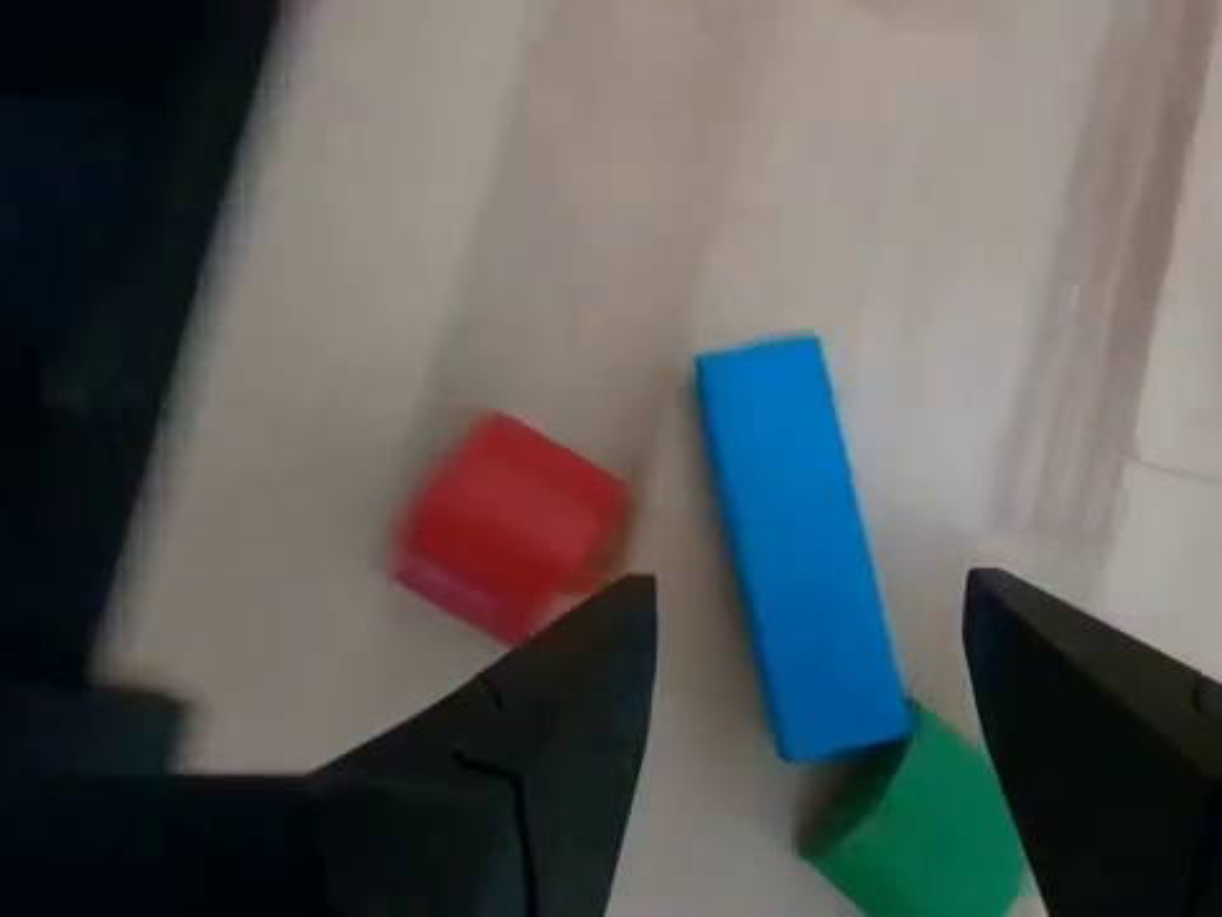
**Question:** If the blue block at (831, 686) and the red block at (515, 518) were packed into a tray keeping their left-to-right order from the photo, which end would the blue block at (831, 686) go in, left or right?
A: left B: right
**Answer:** B

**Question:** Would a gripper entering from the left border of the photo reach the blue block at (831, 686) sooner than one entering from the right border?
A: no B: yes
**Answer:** A

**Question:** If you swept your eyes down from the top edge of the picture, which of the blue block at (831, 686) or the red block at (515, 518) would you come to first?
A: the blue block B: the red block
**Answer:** B

